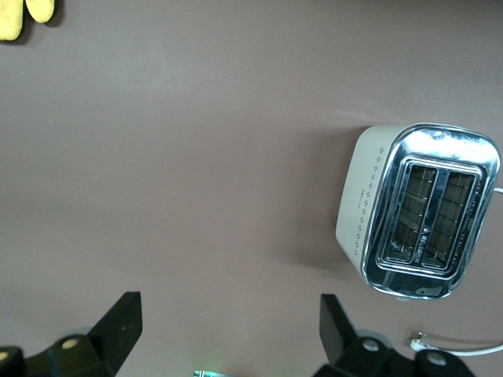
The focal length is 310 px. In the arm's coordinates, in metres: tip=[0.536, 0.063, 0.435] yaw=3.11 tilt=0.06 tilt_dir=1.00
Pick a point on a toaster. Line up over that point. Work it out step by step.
Toaster: pixel (420, 184)
Spot straight below the gripper: (253, 182)
Offset right in the image ≈ 0.242 m
Offset up in the image ≈ 0.020 m
Image right, in the arm's axes = (cos(yaw), sin(yaw)) = (cos(3.11), sin(3.11)) = (-1.000, 0.032)
Image up, in the arm's axes = (-sin(yaw), cos(yaw)) = (-0.032, -1.000)
Move = offset right × image right + offset up × image up = 0.242 × (-1.000, 0.032) + 0.020 × (-0.032, -1.000) = (-0.243, -0.012) m
Target = tip + move = (0.536, 0.063) + (-0.243, -0.012) = (0.293, 0.051) m
Distance to move = √((-0.243)² + (-0.012)²) = 0.243 m
Already lined up (within 0.02 m)? 0.243 ≥ 0.02, so no
